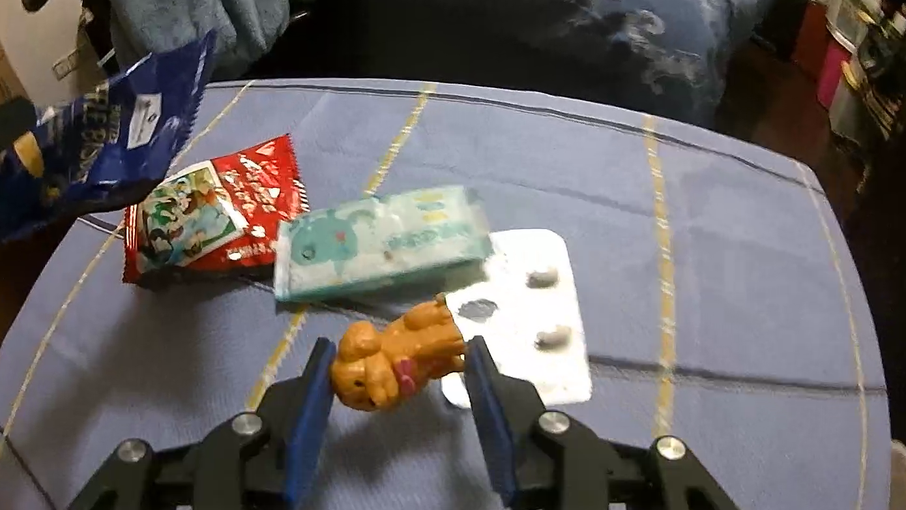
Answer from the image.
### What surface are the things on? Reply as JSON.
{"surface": "table", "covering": "blue-grey cloth with yellow lines"}

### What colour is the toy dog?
The toy dog is orange-brown.

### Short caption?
Gripper at a toy on a cloth-covered table

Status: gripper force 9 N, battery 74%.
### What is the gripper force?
The gripper force is 9 N.

### How long is the pale mint tissue pack near <381, 242> in reality (meters)? A rough figure will do. Just the number.
0.10

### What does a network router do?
Forwards data between networks

